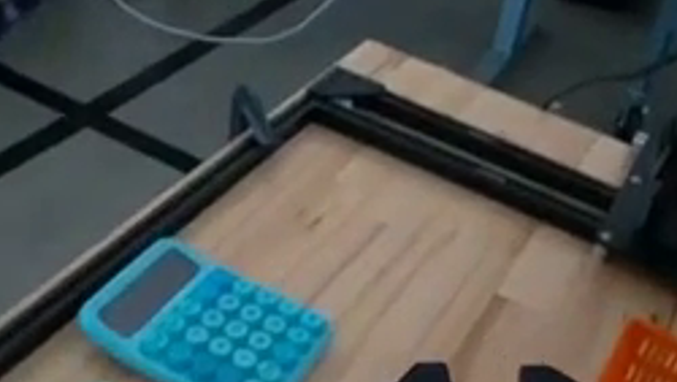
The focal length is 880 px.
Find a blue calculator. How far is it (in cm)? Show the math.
Position in the image: (199, 326)
Opposite edges: (111, 281), (300, 381)
Span in pixels = √((300 - 111)² + (381 - 281)²) = 214 px
Real span ≈ 15.8 cm
Distance from the camera = focal length · real span / span in pixels = 880 · 15.8 / 214 = 65.0 cm
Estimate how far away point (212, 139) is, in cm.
226.6
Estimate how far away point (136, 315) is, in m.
0.618
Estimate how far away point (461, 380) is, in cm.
65.6
